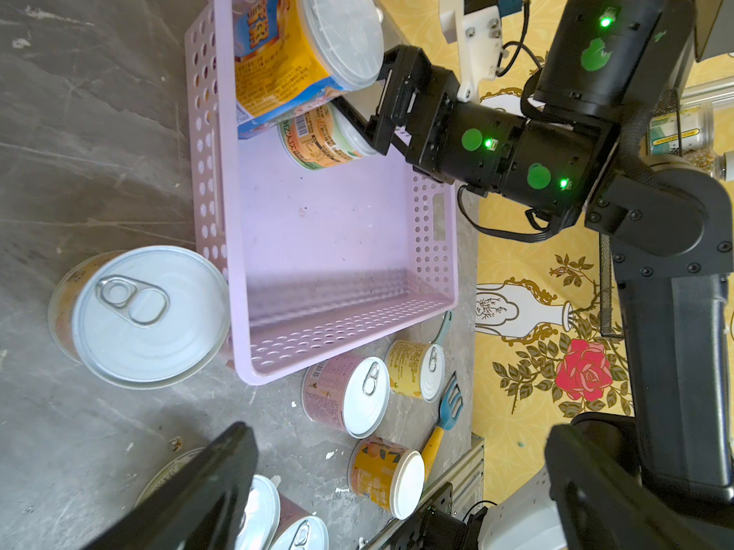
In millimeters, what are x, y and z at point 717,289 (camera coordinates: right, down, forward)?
(213, 9, 166)

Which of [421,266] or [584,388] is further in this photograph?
[584,388]

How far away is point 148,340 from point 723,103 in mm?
937

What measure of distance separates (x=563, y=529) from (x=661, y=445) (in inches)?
8.52

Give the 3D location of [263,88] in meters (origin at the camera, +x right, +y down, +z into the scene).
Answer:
(-0.068, -0.118, 0.211)

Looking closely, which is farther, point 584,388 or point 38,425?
point 584,388

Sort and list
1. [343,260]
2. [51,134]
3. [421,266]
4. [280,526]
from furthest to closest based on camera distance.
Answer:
[421,266]
[343,260]
[280,526]
[51,134]

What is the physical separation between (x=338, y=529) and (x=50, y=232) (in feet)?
1.282

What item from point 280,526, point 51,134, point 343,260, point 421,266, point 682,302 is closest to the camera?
point 682,302

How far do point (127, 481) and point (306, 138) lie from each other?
0.280 metres

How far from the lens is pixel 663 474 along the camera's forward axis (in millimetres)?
217

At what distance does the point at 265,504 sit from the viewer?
0.237m

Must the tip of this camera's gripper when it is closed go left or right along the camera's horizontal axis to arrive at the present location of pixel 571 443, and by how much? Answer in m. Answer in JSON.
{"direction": "right", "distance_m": 0.045}

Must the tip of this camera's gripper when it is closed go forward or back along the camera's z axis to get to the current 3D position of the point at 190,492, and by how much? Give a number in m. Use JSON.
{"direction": "back", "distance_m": 0.020}

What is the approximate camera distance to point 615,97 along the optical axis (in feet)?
0.561

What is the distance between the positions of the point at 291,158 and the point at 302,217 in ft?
0.187

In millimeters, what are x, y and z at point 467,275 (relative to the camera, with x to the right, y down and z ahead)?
(239, 1, 704)

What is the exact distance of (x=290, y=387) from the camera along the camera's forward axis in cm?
32.9

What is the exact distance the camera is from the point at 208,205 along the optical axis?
23.2cm

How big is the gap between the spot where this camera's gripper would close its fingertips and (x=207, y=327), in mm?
155

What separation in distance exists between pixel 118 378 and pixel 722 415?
37.3 centimetres

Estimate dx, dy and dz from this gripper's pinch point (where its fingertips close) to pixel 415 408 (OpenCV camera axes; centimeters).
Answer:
(7.6, 16.4, 42.4)

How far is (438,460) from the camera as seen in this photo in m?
0.586

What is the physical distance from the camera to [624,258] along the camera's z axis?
187mm

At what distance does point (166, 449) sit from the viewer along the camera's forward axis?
0.803 feet

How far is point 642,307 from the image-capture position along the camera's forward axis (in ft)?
0.628

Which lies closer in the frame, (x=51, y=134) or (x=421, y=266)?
(x=51, y=134)
